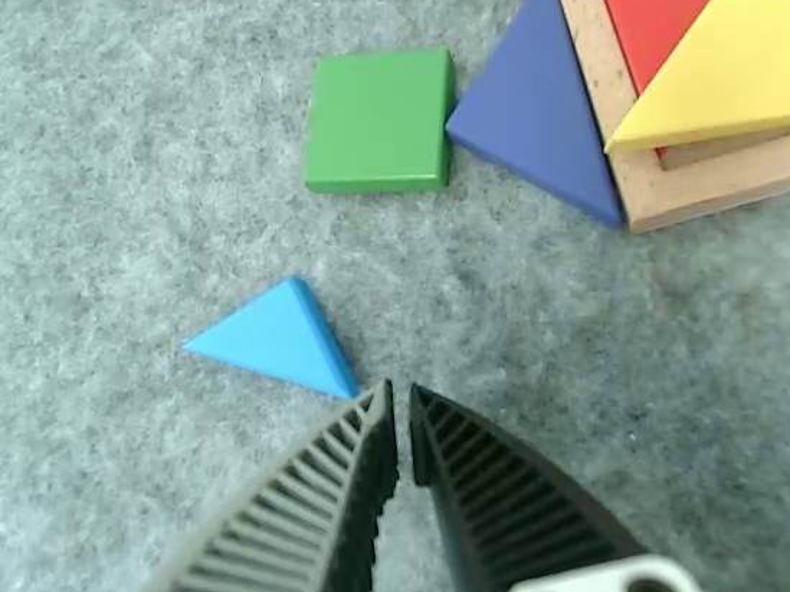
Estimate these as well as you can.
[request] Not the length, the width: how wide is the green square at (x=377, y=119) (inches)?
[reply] 1.6 in
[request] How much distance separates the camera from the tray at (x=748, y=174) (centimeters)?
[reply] 14.7 cm
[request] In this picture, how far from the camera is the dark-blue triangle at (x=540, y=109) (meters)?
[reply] 0.164 m
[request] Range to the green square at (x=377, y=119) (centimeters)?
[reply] 17.5 cm
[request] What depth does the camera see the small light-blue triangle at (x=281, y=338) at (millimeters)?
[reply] 172 mm
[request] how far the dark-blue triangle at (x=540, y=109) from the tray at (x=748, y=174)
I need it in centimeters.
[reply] 5.1 cm
